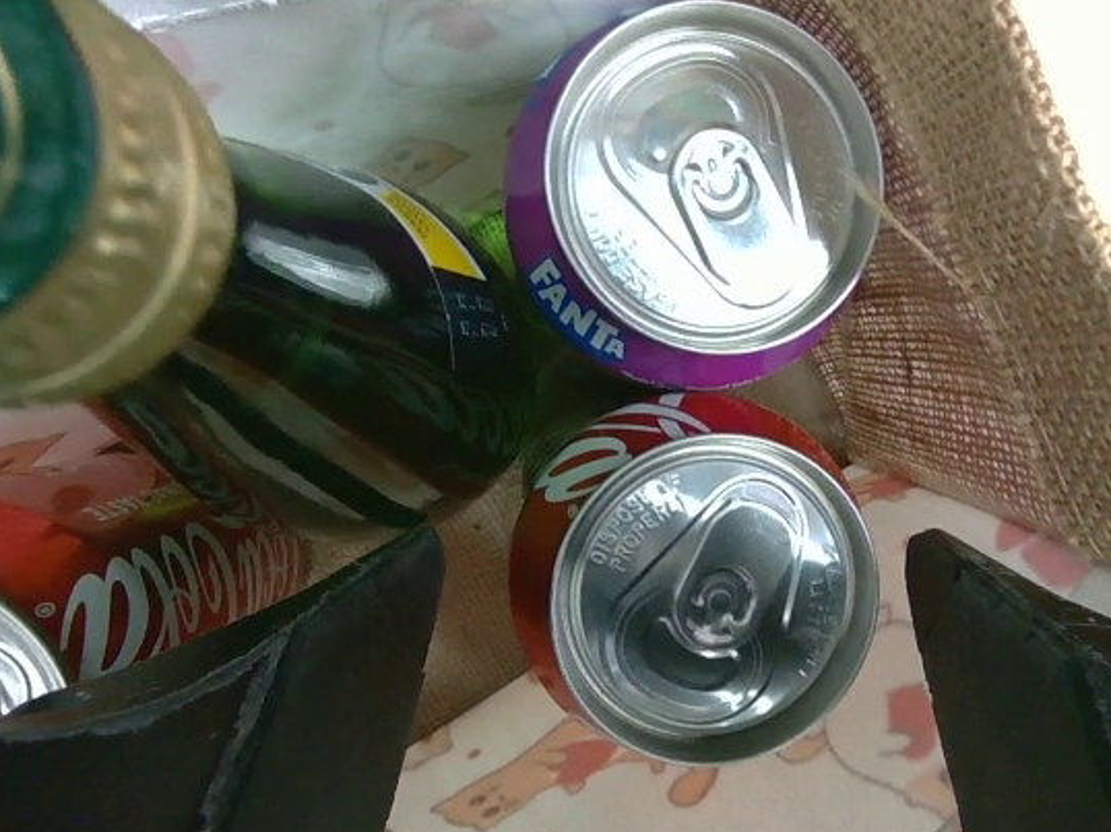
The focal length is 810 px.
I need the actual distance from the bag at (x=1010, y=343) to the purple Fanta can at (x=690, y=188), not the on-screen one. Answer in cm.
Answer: 5.5 cm.
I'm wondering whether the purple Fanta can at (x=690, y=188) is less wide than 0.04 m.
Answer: Nope.
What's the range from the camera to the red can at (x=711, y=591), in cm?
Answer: 13.1 cm.
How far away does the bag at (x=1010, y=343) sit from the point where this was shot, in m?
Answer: 0.125 m.
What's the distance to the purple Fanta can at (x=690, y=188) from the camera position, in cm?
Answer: 12.3 cm.
